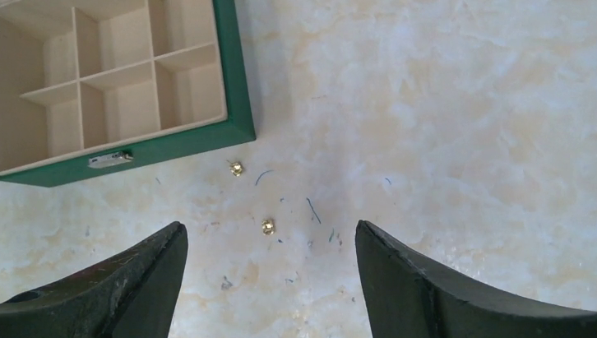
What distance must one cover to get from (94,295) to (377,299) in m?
0.086

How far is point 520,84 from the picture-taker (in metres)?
0.291

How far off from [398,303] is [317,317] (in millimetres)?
208

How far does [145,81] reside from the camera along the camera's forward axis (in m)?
0.350

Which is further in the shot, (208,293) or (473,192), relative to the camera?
(208,293)

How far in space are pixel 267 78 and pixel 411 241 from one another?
190mm

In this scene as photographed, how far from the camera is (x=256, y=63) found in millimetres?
335

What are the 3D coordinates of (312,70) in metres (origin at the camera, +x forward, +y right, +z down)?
(0.324, 0.012, -0.089)

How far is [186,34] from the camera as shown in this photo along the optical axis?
351mm

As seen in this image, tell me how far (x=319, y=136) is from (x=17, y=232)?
331 millimetres

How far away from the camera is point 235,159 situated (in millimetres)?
324

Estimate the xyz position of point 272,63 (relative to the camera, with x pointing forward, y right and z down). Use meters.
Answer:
(0.333, -0.025, -0.098)

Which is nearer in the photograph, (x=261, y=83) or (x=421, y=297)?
(x=421, y=297)

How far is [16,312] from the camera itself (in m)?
0.051

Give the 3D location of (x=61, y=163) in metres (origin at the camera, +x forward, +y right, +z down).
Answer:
(0.289, -0.201, -0.005)

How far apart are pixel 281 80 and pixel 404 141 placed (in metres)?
0.123

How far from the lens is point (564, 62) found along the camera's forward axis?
0.288 m

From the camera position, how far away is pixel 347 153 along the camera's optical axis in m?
0.307

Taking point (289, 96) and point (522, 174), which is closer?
point (522, 174)

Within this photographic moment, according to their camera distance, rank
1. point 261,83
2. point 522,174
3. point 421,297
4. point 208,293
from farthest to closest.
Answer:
point 261,83
point 208,293
point 522,174
point 421,297

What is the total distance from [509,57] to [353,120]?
133 millimetres

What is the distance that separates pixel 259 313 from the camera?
29.7cm

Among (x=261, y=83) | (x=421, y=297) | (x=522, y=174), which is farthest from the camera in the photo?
(x=261, y=83)
